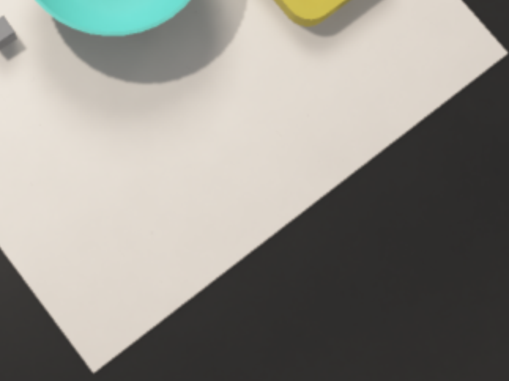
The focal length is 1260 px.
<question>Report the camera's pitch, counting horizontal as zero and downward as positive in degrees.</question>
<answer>77</answer>
